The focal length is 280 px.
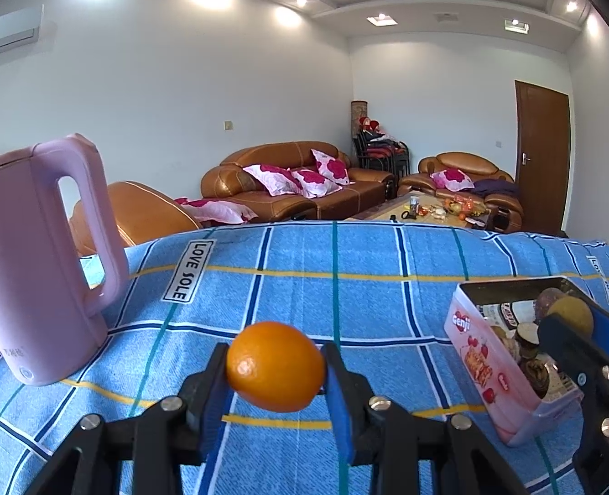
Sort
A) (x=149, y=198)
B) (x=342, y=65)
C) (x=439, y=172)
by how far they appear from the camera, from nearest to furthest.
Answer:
1. (x=149, y=198)
2. (x=439, y=172)
3. (x=342, y=65)

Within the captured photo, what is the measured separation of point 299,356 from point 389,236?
25.1 centimetres

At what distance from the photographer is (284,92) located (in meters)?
2.91

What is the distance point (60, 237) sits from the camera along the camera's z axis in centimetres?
17.6

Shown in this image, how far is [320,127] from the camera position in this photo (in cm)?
350.2

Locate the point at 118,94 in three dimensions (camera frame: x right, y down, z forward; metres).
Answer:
(-1.350, -1.232, 1.548)

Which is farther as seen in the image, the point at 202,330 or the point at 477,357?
the point at 202,330

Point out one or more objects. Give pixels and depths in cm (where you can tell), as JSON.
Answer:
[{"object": "blue checked cloth", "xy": [306, 297], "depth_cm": 26.8}, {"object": "tin", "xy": [475, 356], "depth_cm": 18.2}, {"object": "pink kettle", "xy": [28, 260]}]

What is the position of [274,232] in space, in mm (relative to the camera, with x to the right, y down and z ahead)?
(-35, -18, 330)

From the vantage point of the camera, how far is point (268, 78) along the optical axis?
2669mm

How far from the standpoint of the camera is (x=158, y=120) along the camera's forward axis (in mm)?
1876

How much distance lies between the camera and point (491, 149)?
3100mm

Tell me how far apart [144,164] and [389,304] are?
7.276 feet

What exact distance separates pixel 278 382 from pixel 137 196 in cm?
111.4

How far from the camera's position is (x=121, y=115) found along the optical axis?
161.5cm

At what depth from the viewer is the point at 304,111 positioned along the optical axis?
3.22 meters

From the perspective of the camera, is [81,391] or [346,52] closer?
[81,391]

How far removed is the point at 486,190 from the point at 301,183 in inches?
85.39
